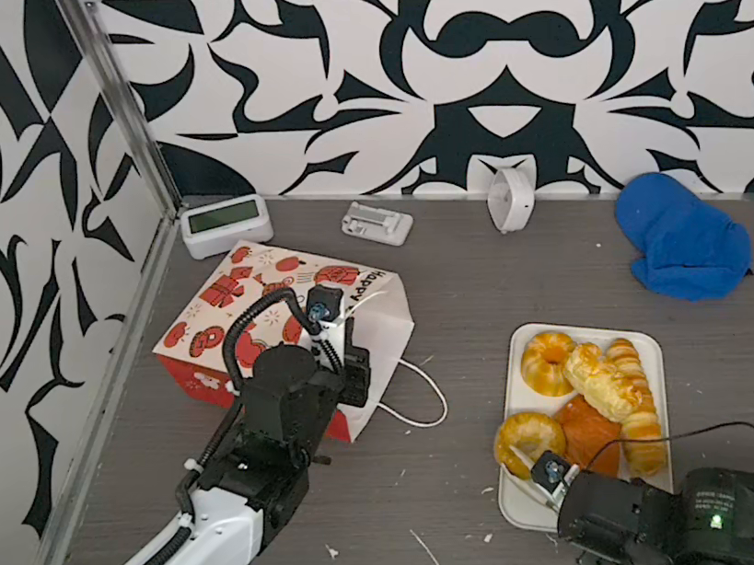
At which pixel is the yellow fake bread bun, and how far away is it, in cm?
(548, 359), 97.9 cm
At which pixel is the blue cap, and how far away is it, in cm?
(691, 249), 114.1 cm
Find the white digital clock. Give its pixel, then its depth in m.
(214, 228), 1.122 m
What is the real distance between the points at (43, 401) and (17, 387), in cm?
5.4
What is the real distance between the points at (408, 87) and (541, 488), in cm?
68.9
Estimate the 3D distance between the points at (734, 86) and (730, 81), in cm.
1.9
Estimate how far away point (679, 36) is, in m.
1.050
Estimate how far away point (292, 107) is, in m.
1.127
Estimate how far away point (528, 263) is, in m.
1.141
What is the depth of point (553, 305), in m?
1.092
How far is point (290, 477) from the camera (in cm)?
63.2
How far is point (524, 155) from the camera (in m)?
1.209
